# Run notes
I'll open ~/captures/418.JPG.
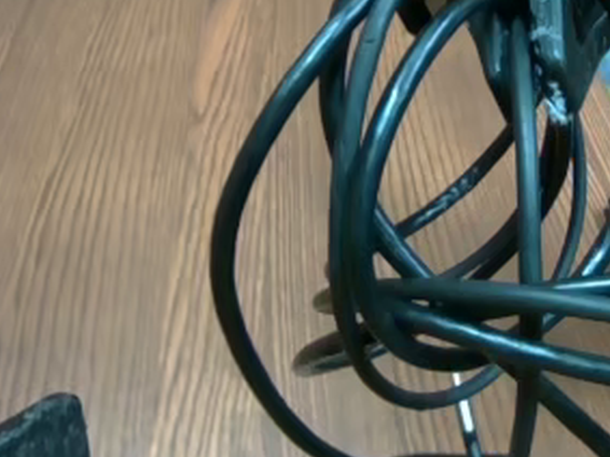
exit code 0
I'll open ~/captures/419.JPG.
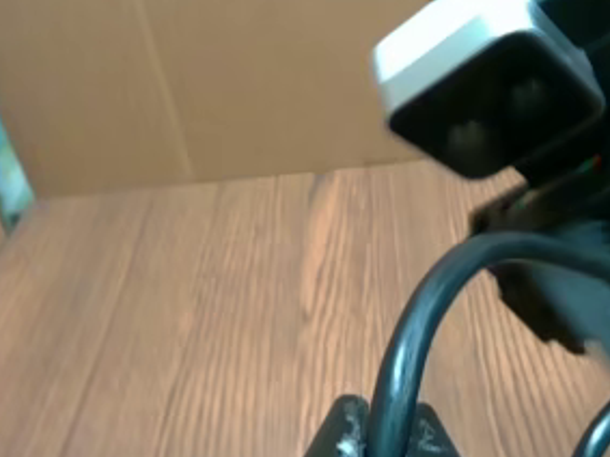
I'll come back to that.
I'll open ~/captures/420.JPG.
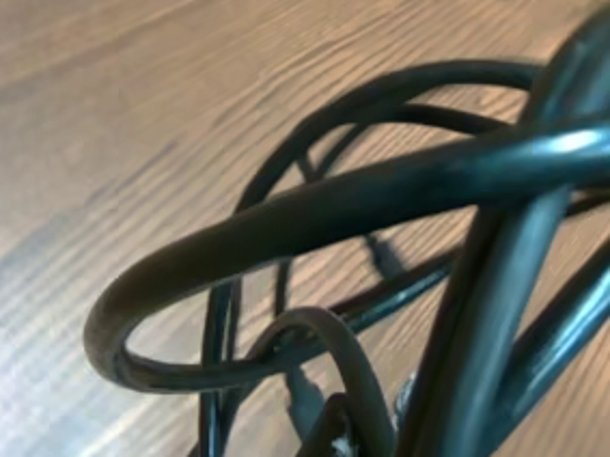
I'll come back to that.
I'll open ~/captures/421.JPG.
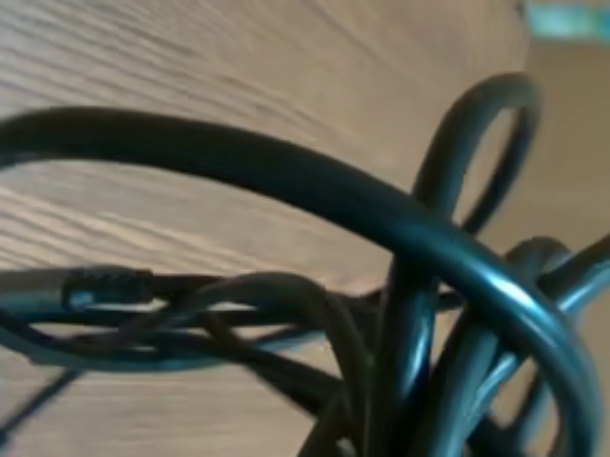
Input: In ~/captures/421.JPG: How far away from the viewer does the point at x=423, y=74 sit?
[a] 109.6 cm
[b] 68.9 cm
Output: [b] 68.9 cm
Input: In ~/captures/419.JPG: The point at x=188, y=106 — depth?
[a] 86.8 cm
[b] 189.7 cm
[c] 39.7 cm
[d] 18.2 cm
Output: [a] 86.8 cm
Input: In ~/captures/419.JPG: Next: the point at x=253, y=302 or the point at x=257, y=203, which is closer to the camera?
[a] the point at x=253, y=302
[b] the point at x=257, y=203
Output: [a] the point at x=253, y=302
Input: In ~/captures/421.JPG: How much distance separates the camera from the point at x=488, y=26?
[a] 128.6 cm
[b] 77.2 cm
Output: [b] 77.2 cm
